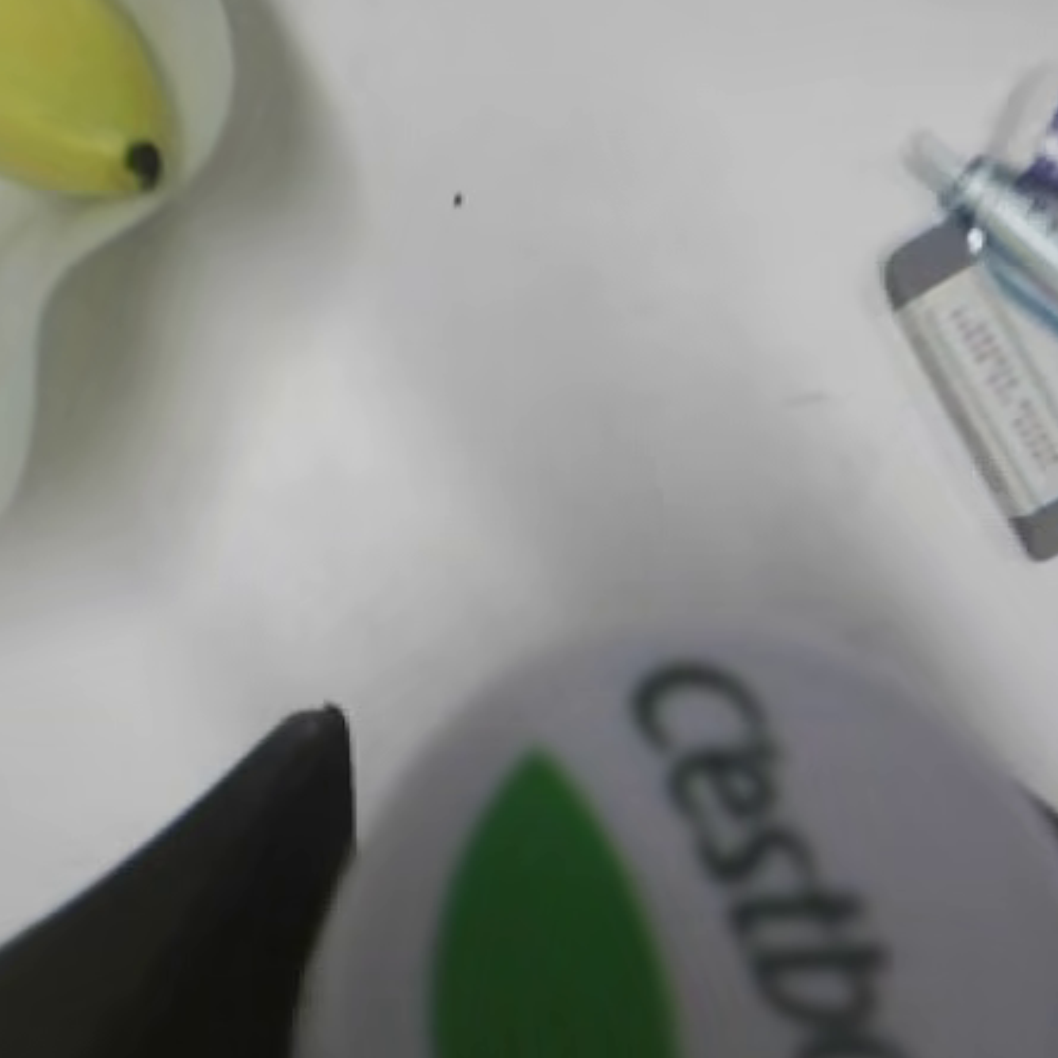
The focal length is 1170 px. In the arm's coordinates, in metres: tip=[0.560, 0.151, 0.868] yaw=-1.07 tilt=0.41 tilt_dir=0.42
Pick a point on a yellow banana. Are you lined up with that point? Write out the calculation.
Yellow banana: at (15, 58)
Going straight down, the gripper lands at: (590, 693)
Error right in the image ~ -0.082 m
Error up in the image ~ 0.095 m
Image right, in the arm's axes = (cos(yaw), sin(yaw)) = (cos(-1.07), sin(-1.07)) = (0.480, -0.877)
Image up, in the arm's axes = (-sin(yaw), cos(yaw)) = (0.877, 0.480)
Move = error right * image right + error up * image up = -0.082 * (0.480, -0.877) + 0.095 * (0.877, 0.480) = (0.044, 0.118) m
Goal = tip + move = (0.560, 0.151) + (0.044, 0.118) = (0.604, 0.269) m
Length of the move = sqrt(0.044**2 + 0.118**2) = 0.126 m
Lined up (within 0.02 m)? 0.126 >= 0.02, so no
